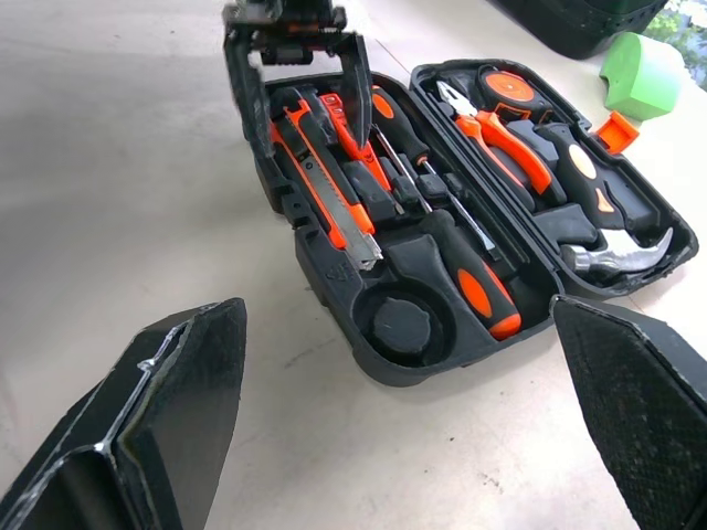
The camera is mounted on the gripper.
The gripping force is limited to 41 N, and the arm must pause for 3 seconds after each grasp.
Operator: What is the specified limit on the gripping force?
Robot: The gripping force is limited to 41 N.
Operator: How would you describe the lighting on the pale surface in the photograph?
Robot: The pale surface is brightly lit, particularly towards the right side of the image.
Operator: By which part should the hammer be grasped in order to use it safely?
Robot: Handle
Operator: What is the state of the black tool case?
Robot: Open and lying flat
Operator: Hey, which is nearer the camera, the pliers at pixel (497, 138) or the surface at (98, 212)?
Robot: surface at (98, 212)
Operator: Estimate the distance between the camera and the surface at (186, 207). [millimeters] Just the number.
Robot: 277
